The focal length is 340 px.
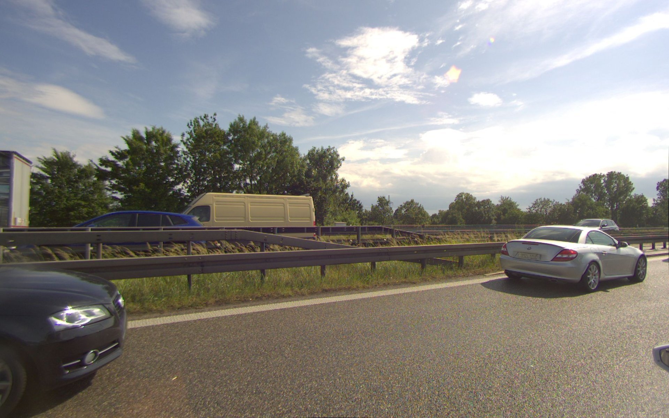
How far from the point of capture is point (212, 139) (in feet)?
96.2

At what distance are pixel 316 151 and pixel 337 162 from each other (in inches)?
94.9

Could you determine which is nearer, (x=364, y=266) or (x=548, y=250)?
(x=548, y=250)

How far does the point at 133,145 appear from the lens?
26131mm

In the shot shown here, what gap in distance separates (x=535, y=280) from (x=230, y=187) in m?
25.8

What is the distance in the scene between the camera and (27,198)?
45.0 ft

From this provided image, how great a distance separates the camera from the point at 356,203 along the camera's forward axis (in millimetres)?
74214

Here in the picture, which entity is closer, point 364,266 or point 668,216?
point 364,266

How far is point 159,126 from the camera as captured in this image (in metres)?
28.4

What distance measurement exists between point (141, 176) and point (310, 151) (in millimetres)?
15524

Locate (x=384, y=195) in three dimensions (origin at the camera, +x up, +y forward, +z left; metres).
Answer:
(3.44, 79.01, -10.96)

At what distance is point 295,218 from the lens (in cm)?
1568

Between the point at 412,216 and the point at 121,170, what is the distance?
195 feet

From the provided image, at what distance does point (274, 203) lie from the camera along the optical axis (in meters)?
15.3

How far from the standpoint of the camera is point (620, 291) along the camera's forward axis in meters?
6.72

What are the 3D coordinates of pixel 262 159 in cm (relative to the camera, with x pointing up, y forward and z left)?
(458, 3143, 679)

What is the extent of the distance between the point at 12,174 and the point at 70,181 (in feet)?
6.11

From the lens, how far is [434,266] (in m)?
8.41

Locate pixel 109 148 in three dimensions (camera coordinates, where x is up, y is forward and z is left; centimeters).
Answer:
(482, 2722, 1803)

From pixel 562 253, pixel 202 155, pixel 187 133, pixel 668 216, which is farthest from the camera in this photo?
pixel 187 133

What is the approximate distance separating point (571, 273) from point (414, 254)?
10.3ft

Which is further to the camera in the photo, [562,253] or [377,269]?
[377,269]

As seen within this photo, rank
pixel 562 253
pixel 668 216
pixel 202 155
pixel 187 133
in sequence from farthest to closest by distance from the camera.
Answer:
1. pixel 187 133
2. pixel 202 155
3. pixel 668 216
4. pixel 562 253
